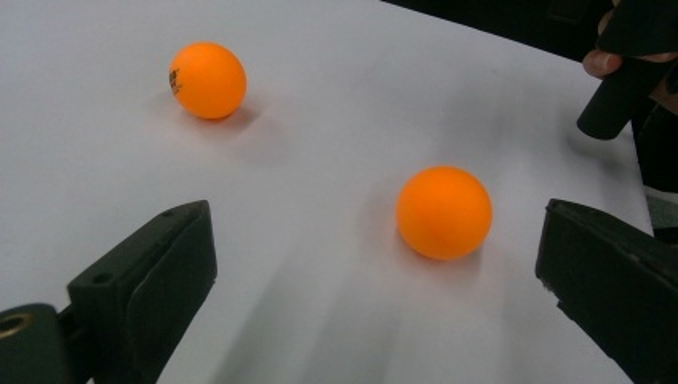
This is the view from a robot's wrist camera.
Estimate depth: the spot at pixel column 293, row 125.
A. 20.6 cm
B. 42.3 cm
A
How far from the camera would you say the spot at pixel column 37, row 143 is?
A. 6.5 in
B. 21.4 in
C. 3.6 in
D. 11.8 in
A
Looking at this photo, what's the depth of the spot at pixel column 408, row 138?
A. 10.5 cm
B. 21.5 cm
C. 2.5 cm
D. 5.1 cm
B
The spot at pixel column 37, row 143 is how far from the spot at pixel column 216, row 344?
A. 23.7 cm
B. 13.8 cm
B
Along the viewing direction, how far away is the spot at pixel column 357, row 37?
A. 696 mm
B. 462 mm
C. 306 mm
C
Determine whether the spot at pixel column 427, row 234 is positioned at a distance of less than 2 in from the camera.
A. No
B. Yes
A
